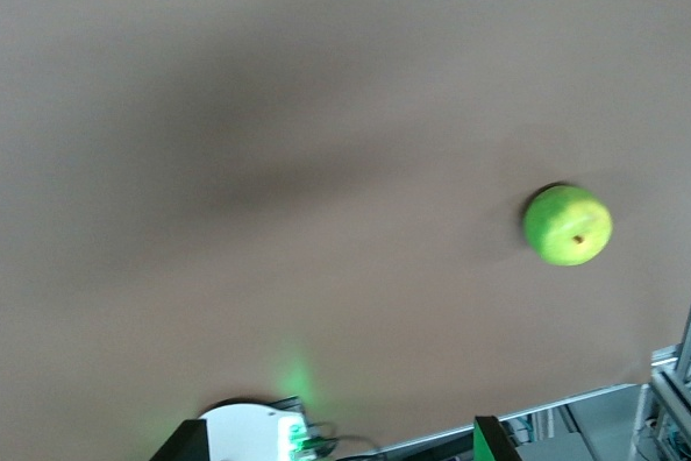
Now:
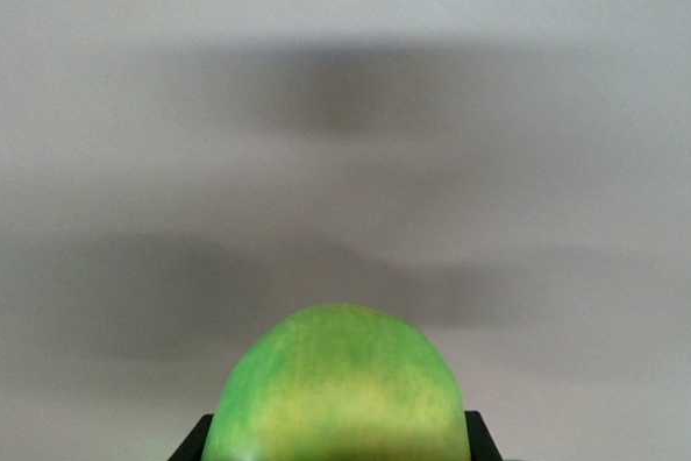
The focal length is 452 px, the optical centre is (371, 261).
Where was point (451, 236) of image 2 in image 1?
[450, 37]
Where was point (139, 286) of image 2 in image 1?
[293, 137]
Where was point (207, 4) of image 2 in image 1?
out of view
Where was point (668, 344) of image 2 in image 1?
[588, 56]
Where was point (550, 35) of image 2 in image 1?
out of view
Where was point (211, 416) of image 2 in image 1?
on the gripper
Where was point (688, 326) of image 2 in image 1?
[595, 41]
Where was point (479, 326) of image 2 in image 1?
[482, 87]
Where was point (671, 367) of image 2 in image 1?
[596, 71]
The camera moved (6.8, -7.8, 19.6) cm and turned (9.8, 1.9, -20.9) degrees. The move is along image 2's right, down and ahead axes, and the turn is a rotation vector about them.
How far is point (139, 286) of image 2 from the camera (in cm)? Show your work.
In image 1: (293, 137)
Lens distortion: small
Corrected for the turn = (293, 137) rotated by (-9.8, -1.9, 20.9) degrees = (315, 194)
Shift in x = 315 - 139 = 176 px
Pixels from centre = 315 - 371 = -56 px
Depth = (focal length * move right - pixels from centre * move ahead) / shift = (452 * 6.8 - (-56) * 19.6) / 176 = (3073.6 - (-1097.6)) / 176 = 4171.2 / 176 = 23.7 cm
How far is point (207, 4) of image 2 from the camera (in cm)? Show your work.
In image 1: out of view, so can't triangulate
Estimated depth ~ 16.8 cm
